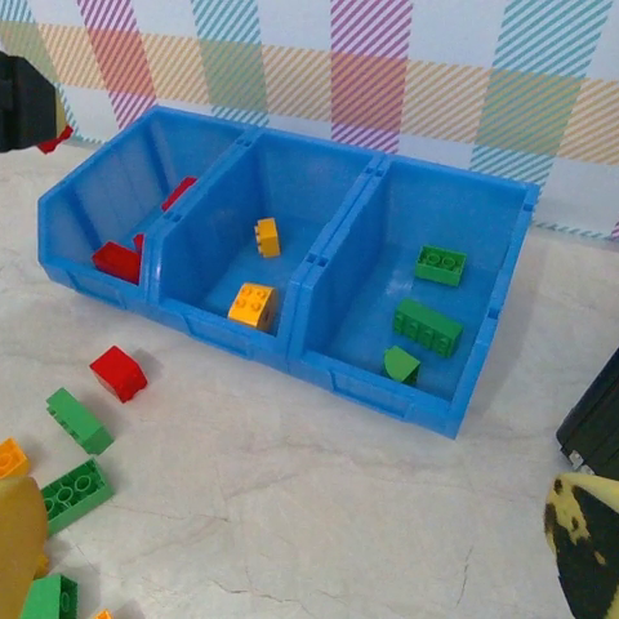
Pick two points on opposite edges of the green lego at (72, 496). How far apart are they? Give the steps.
True span: about 3.8 cm
Opposite edges: (59, 477), (84, 515)
Span in the image = sqrt((84 - 59)^2 + (515 - 477)^2) = 45 px
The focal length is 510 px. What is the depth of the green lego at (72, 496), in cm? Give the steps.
Distance from the camera = focal length * true span / span in the image = 510 * 3.8 / 45 = 43.1 cm
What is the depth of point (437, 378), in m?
0.475
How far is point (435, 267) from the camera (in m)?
0.538
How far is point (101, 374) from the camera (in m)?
0.473
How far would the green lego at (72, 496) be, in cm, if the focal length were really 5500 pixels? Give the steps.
Distance from the camera = focal length * true span / span in the image = 5500 * 3.8 / 45 = 464.4 cm
